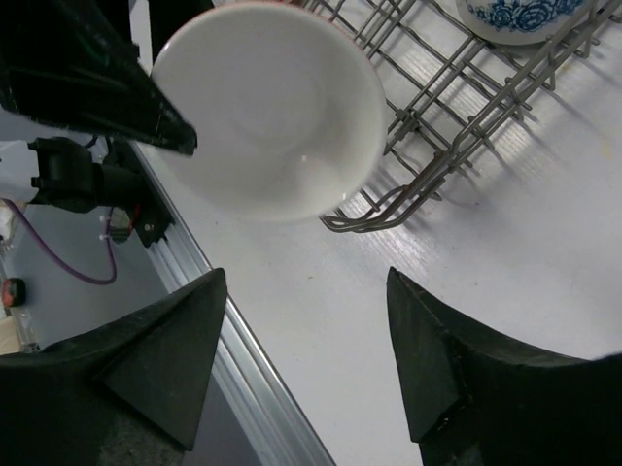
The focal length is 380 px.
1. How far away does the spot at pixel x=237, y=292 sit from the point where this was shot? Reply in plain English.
The spot at pixel x=237, y=292 has a depth from the camera of 47.8 centimetres.
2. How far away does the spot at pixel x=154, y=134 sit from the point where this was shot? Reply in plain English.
The spot at pixel x=154, y=134 has a depth from the camera of 17.7 centimetres.
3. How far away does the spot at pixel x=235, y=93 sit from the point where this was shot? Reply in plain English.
The spot at pixel x=235, y=93 has a depth from the camera of 19.0 centimetres.
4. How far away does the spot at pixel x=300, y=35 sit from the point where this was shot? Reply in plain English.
The spot at pixel x=300, y=35 has a depth from the camera of 16.3 centimetres.
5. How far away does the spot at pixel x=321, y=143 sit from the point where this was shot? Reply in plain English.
The spot at pixel x=321, y=143 has a depth from the camera of 21.3 centimetres.
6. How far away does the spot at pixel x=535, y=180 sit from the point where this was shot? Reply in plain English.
The spot at pixel x=535, y=180 has a depth from the camera of 29.9 centimetres.
